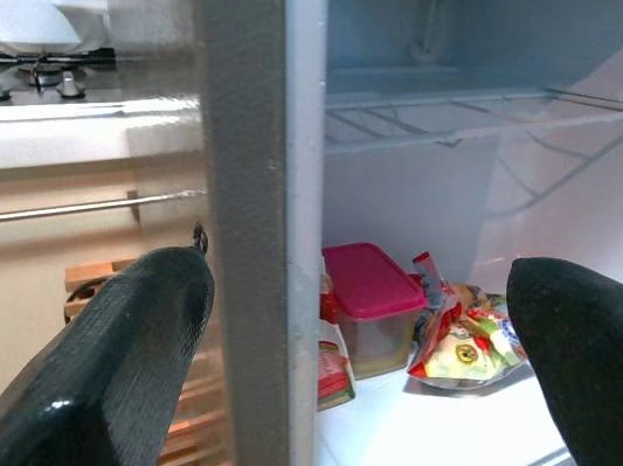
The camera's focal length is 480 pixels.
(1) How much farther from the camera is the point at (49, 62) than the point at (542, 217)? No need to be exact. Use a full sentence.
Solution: The point at (49, 62) is more remote from the camera than the point at (542, 217) by 214 mm.
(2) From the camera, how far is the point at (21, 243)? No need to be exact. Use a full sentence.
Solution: The estimated depth of the point at (21, 243) from the camera is 519 mm.
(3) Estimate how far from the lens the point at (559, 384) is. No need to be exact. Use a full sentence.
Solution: Looking through the camera, the point at (559, 384) is about 83 mm away.
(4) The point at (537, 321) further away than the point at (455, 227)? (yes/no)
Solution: No
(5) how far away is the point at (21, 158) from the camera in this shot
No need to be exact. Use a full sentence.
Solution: Measured from the camera, the point at (21, 158) is 476 mm away.
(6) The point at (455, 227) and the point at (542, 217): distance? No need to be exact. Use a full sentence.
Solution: The segment joining the point at (455, 227) and the point at (542, 217) has a length of 100 mm.
